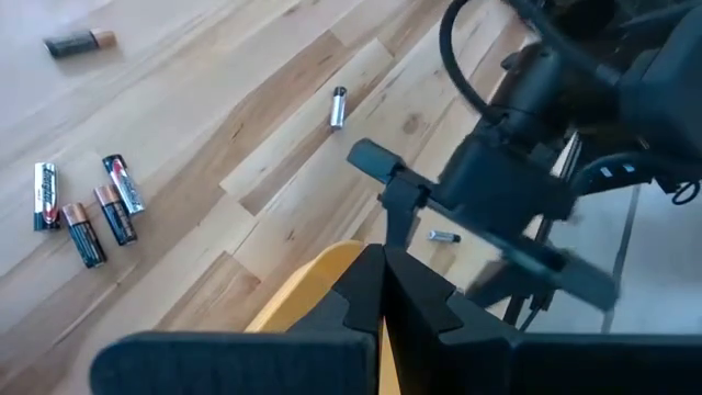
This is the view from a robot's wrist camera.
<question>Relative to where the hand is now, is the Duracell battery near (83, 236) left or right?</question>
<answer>Left for the Duracell battery near (83, 236).</answer>
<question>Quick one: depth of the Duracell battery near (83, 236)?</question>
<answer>Approximately 25.7 centimetres.</answer>
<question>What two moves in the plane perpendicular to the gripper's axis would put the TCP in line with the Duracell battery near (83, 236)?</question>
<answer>Go 20.7 centimetres to the left and 5.7 centimetres down.</answer>
